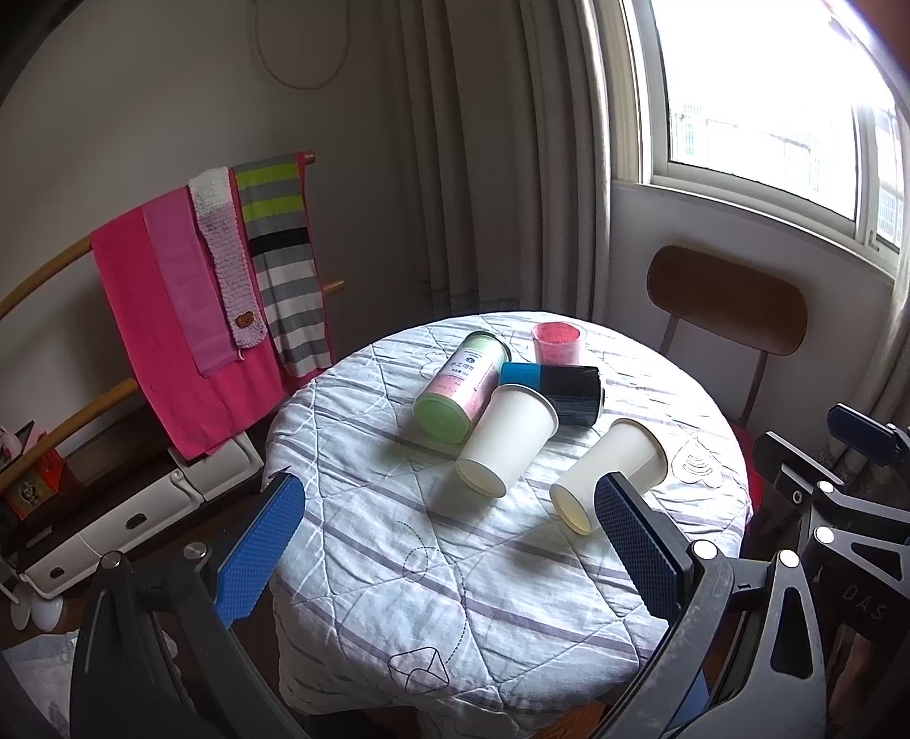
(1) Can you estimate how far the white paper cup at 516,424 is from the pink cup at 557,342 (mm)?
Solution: about 165 millimeters
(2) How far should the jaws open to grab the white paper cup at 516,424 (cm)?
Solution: about 5.8 centimeters
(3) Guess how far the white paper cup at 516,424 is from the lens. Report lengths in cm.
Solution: about 30.0 centimeters
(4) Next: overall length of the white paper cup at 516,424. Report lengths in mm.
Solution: about 103 millimeters
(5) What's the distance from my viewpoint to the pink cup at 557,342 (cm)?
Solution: about 41.9 centimeters
